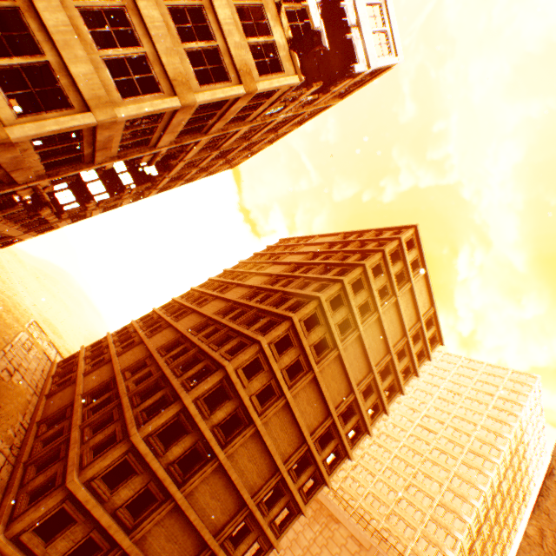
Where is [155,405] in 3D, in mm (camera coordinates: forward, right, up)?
(17812, -7821, -8155)

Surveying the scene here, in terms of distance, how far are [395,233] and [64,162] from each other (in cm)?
2899

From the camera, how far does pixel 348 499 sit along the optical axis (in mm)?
53375

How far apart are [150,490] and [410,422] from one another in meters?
62.9

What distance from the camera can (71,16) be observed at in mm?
8594

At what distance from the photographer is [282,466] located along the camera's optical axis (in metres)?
21.0

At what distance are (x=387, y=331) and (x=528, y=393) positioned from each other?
55.1m

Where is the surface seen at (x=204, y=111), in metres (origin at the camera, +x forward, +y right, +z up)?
(12.66, -3.34, 7.58)

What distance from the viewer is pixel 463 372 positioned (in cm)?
6925

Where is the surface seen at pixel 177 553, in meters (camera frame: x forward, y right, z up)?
(17.28, -6.24, -17.15)

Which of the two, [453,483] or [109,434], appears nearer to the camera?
[109,434]

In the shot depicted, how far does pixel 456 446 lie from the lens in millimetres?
54844

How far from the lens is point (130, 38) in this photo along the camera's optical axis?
37.7ft

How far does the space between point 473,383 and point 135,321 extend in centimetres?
7351

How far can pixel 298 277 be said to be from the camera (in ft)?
94.1

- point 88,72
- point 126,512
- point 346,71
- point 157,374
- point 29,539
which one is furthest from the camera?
point 157,374

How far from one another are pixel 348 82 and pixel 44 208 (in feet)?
69.9

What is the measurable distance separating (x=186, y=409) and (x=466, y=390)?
70476 mm

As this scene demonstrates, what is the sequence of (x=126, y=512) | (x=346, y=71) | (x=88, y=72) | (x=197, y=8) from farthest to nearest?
(x=346, y=71) > (x=126, y=512) > (x=197, y=8) > (x=88, y=72)

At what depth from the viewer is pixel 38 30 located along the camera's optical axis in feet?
26.9

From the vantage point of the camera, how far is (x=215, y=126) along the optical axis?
14.8 meters

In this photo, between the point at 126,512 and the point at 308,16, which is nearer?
the point at 308,16

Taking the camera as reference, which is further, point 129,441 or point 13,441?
point 13,441
